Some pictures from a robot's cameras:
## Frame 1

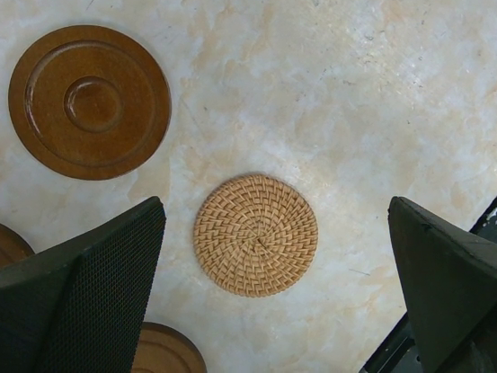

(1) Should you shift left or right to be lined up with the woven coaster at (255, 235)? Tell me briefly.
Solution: Pretty sure it's left.
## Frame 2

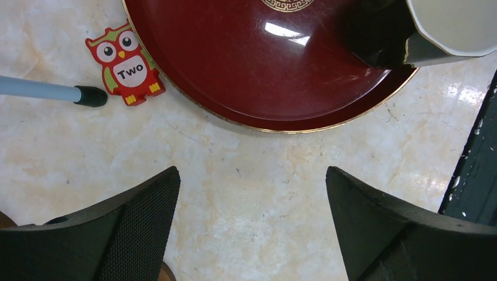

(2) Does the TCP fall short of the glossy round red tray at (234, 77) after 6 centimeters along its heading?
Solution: yep
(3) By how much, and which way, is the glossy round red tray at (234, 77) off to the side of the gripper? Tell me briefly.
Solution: From here, 1.8 centimeters to the left.
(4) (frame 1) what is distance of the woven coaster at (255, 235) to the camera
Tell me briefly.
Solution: 30.8 centimeters from the camera.
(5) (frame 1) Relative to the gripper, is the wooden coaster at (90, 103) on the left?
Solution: yep
